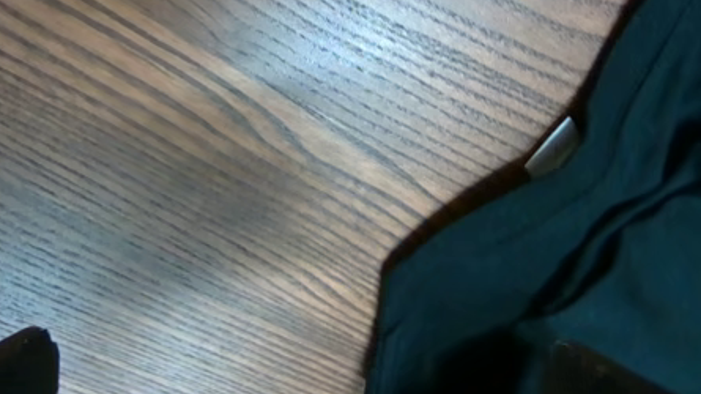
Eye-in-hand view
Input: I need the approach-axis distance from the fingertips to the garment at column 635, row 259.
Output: ~4.5 in
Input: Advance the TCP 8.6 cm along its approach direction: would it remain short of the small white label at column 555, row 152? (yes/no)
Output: yes
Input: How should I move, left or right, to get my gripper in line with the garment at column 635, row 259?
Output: right
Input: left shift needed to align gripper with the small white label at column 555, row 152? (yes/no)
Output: no
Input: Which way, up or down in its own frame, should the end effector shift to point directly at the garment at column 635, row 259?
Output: down
